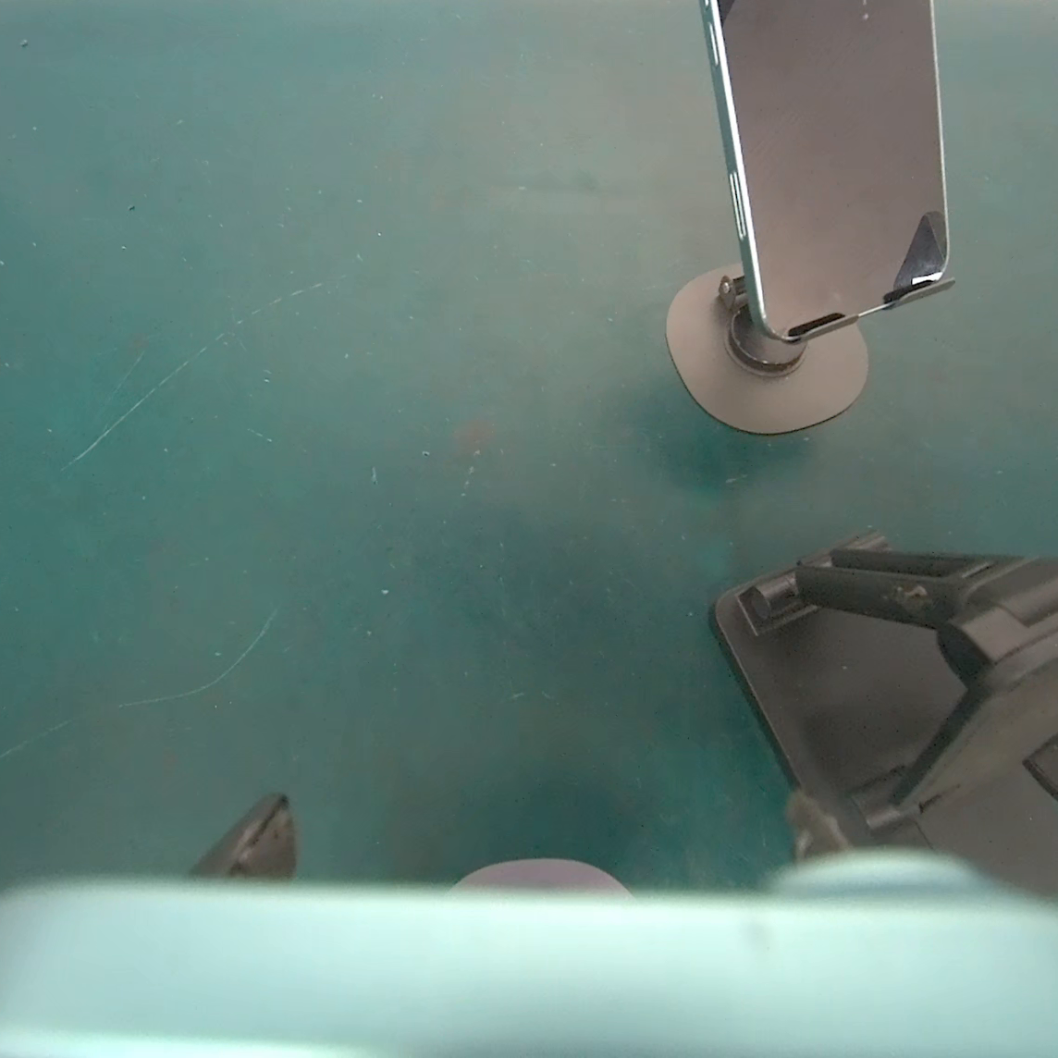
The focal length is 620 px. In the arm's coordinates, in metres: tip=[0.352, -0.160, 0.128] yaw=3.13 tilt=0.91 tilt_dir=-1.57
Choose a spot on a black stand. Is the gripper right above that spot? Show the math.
Black stand: at (928, 674)
Going straight down, the gripper lands at: (537, 817)
Error right in the image ≈ 0.135 m
Error up in the image ≈ 0.041 m
Image right, in the arm's axes = (cos(yaw), sin(yaw)) = (cos(3.13), sin(3.13)) = (-1.000, 0.012)
Image up, in the arm's axes = (-sin(yaw), cos(yaw)) = (-0.012, -1.000)
Move = error right * image right + error up * image up = 0.135 * (-1.000, 0.012) + 0.041 * (-0.012, -1.000) = (-0.135, -0.039) m
Target = tip + move = (0.352, -0.160) + (-0.135, -0.039) = (0.217, -0.199) m
Length of the move = sqrt((-0.135)^2 + (-0.039)^2) = 0.141 m
Lined up (within 0.02 m)? 0.141 >= 0.02, so no
